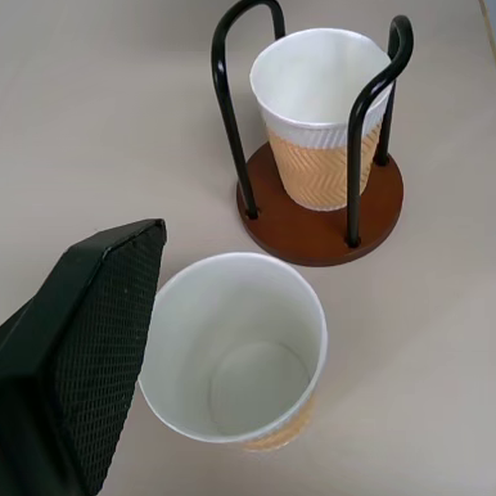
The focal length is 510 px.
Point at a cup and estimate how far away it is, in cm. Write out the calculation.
Position in the image: (309, 76)
Edges: (283, 186), (332, 29)
Size in the image = √((332 − 283)² + (186 − 29)²) = 164 px
Actual size ≈ 9.3 cm
Distance from the camera = focal length × actual size ÷ size in the image = 510 × 9.3 ÷ 164 = 28.9 cm
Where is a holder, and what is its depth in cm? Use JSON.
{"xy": [297, 234], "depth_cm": 30.4}
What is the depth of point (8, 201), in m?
0.349
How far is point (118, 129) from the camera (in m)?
0.374
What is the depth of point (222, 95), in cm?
24.6
